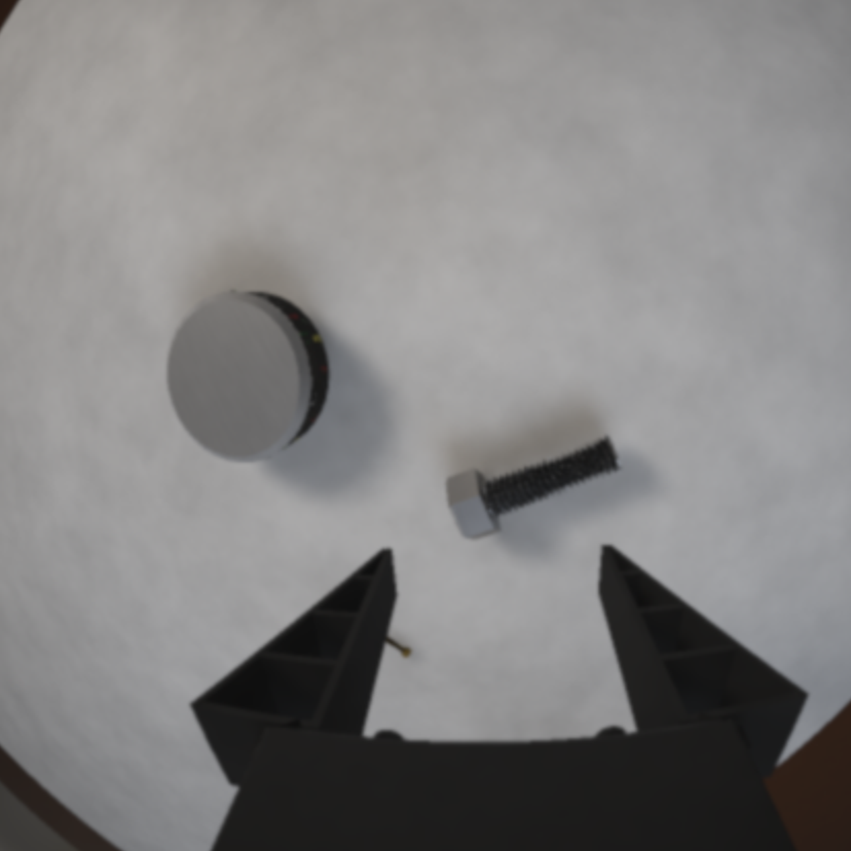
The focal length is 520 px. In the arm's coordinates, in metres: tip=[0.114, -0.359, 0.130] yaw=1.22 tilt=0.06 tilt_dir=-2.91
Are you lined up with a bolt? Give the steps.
Bolt: pixel (521, 488)
Where the gripper would land: (503, 460)
Gap right in the picture ≈ 0.009 m
Gap up in the picture ≈ -0.008 m
Picture right, in the arm's axes = (cos(yaw), sin(yaw)) = (cos(1.22), sin(1.22)) = (0.344, 0.939)
Picture up, in the arm's axes = (-sin(yaw), cos(yaw)) = (-0.939, 0.344)
Move = gap right × picture right + gap up × picture up = 0.009 × (0.344, 0.939) + (-0.008) × (-0.939, 0.344) = (0.011, 0.006) m
Target = tip + move = (0.114, -0.359) + (0.011, 0.006) = (0.125, -0.353) m
Distance to move = √(0.011² + 0.006²) = 0.013 m
Lined up (within 0.02 m)? 0.013 < 0.02, so yes
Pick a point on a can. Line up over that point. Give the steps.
Can: pixel (247, 375)
Where the gripper would land: (503, 460)
Gap right in the picture ≈ -0.118 m
Gap up in the picture ≈ 0.049 m
Picture right, in the arm's axes = (cos(yaw), sin(yaw)) = (cos(1.22), sin(1.22)) = (0.344, 0.939)
Picture up, in the arm's axes = (-sin(yaw), cos(yaw)) = (-0.939, 0.344)
Move = gap right × picture right + gap up × picture up = -0.118 × (0.344, 0.939) + 0.049 × (-0.939, 0.344) = (-0.087, -0.094) m
Target = tip + move = (0.114, -0.359) + (-0.087, -0.094) = (0.027, -0.453) m
Distance to move = √((-0.087)² + (-0.094)²) = 0.128 m
Lined up before moving (within 0.02 m)? 0.128 ≥ 0.02, so no
